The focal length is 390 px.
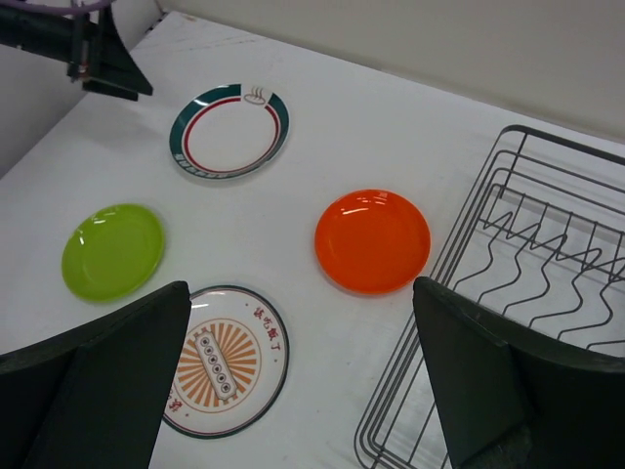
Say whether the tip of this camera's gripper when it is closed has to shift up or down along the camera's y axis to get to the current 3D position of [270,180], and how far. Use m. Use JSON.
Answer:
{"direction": "up", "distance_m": 0.105}

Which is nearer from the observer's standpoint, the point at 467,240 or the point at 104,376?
the point at 104,376

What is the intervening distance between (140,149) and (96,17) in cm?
19.5

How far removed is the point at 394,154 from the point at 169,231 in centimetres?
35.3

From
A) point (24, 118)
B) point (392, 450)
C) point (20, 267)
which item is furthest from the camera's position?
point (24, 118)

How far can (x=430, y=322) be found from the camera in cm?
12.6

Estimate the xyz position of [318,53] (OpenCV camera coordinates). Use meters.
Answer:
(0.008, -0.334, 0.697)

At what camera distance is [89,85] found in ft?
1.892

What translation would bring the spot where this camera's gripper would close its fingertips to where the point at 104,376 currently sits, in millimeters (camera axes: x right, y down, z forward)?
(-44, 13, -60)

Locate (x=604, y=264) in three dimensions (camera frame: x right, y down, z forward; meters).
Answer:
(0.358, 0.034, 0.472)

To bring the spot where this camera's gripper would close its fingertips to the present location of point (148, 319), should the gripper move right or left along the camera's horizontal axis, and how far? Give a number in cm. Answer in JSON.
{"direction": "left", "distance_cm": 4.4}

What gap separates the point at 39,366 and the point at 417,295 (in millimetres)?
115

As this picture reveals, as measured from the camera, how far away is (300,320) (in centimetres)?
48.8

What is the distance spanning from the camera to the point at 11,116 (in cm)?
66.7

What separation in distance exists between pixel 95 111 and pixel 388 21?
0.532m

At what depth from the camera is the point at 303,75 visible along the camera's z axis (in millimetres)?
676

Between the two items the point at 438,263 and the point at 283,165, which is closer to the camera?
the point at 438,263

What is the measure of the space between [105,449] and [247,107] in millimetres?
631

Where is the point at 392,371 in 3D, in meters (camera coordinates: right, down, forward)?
(0.091, 0.157, 0.450)

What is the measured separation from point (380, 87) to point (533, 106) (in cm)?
23.8

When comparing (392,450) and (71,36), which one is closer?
(392,450)

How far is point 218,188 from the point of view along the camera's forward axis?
59.0 centimetres

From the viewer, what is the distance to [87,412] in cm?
8.3

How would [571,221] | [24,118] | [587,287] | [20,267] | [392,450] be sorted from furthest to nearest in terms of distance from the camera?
[24,118] → [20,267] → [571,221] → [587,287] → [392,450]

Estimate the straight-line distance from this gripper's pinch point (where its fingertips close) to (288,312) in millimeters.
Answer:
355

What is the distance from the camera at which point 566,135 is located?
1.869ft

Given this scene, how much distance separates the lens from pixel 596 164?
53.9 centimetres
